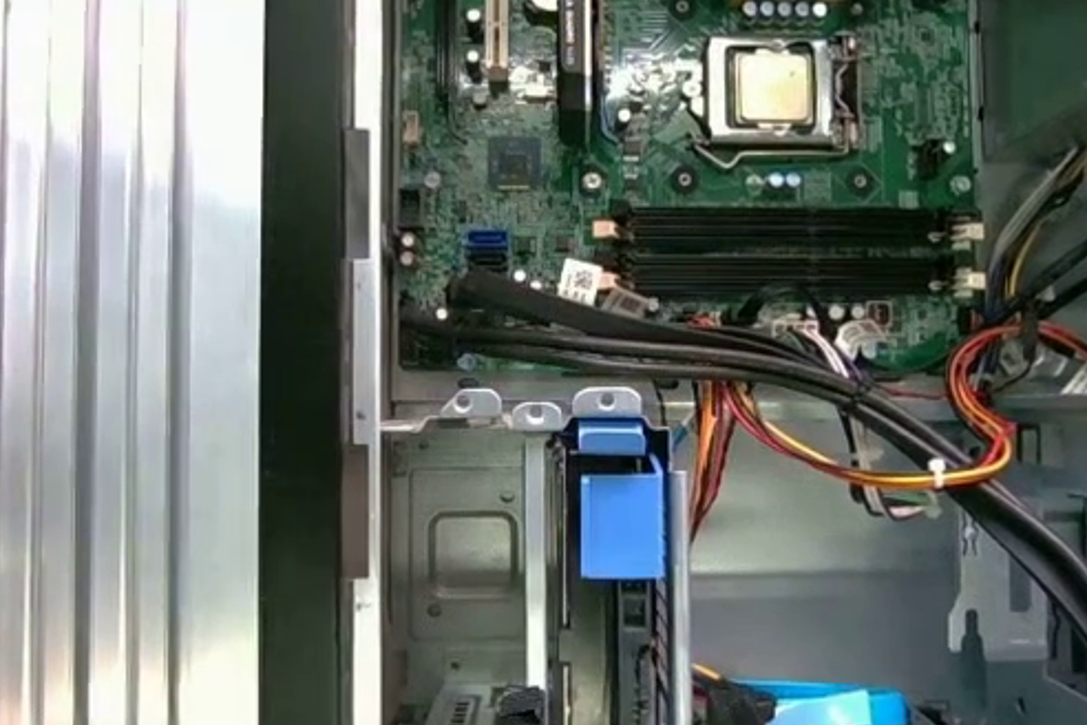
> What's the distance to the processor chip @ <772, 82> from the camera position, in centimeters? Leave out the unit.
36.5
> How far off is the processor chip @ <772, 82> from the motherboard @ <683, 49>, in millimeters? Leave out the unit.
40
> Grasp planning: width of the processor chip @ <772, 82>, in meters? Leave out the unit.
0.034
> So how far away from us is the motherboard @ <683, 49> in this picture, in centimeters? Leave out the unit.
36.7
